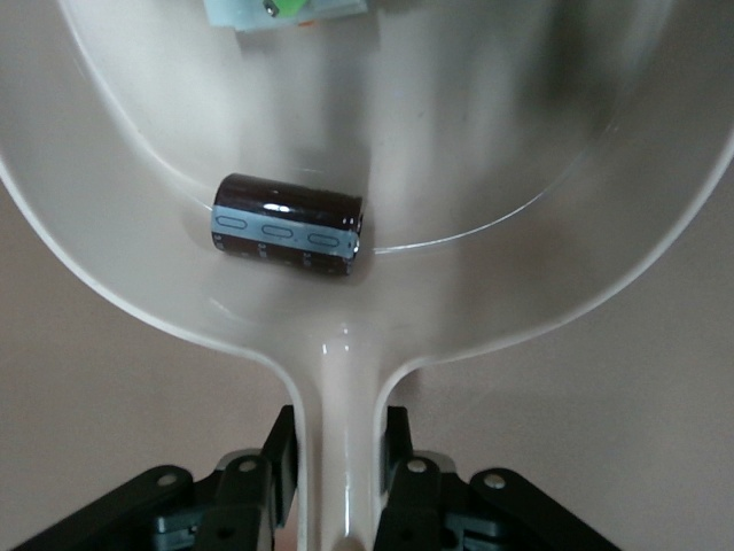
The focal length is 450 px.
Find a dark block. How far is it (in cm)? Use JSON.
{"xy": [288, 224], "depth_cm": 15.6}
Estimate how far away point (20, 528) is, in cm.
28.4
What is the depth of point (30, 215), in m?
0.126
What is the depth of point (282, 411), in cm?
15.3
